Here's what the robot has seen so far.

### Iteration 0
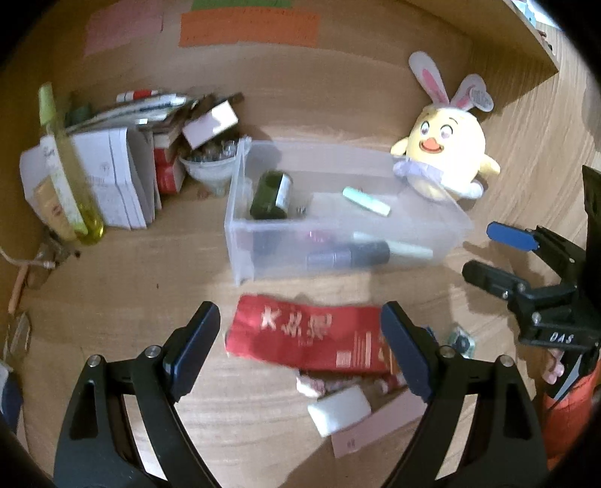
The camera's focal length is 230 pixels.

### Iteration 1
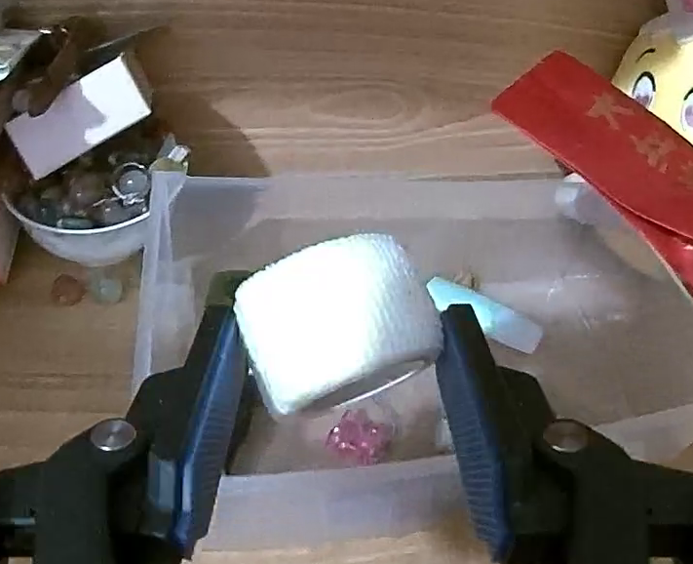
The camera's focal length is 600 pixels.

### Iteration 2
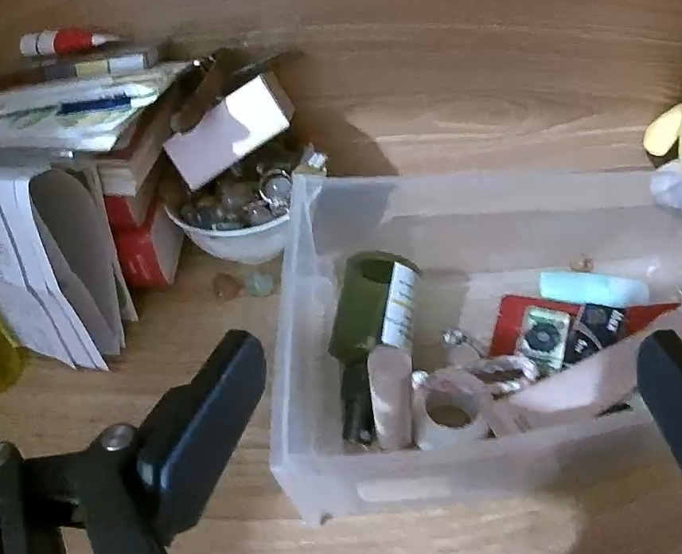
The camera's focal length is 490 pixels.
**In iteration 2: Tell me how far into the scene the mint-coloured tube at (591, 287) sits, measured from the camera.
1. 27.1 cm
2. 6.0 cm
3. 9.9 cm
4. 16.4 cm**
1. 27.1 cm

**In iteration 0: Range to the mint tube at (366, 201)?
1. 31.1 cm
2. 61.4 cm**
1. 31.1 cm

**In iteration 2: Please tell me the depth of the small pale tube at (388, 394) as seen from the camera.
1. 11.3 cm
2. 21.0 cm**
2. 21.0 cm

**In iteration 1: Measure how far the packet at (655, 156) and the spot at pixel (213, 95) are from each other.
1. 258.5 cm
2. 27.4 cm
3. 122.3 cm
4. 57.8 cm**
2. 27.4 cm

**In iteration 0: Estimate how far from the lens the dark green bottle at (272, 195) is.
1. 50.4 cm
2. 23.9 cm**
2. 23.9 cm

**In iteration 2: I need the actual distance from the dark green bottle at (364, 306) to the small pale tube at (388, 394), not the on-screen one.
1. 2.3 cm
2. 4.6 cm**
2. 4.6 cm

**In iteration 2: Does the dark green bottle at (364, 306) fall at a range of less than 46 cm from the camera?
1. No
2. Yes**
2. Yes

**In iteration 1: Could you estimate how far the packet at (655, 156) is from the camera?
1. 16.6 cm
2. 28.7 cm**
1. 16.6 cm

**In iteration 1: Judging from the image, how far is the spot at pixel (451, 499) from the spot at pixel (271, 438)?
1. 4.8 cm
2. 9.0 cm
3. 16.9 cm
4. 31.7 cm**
2. 9.0 cm

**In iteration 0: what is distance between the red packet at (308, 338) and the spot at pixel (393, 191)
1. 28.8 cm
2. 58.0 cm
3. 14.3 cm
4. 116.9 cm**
1. 28.8 cm

